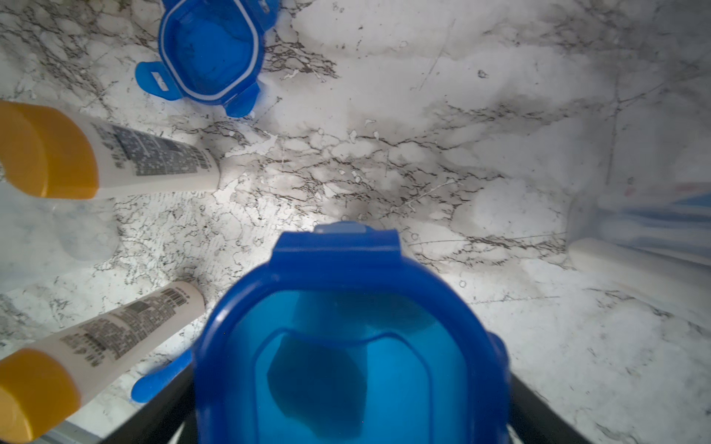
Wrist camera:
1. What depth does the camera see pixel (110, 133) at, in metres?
0.127 metres.
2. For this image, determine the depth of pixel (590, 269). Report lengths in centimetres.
The camera is 18.9 centimetres from pixel (590, 269).
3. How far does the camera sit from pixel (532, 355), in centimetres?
The camera is 20.7 centimetres from pixel (532, 355).
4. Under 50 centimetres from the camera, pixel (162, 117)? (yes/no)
yes
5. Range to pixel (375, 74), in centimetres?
Estimated at 20.0 centimetres.
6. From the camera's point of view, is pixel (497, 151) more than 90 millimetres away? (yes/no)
yes
